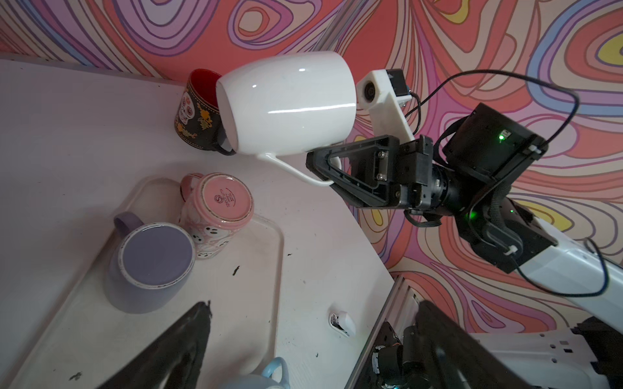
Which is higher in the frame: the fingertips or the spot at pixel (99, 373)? the fingertips
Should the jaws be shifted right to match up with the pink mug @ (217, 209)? no
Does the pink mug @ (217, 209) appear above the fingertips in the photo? yes
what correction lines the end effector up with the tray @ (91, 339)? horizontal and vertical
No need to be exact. 10in to the left, then 6in down
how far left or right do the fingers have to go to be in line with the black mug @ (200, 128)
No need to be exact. 8in to the left
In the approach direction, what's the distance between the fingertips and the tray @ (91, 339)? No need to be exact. 4in
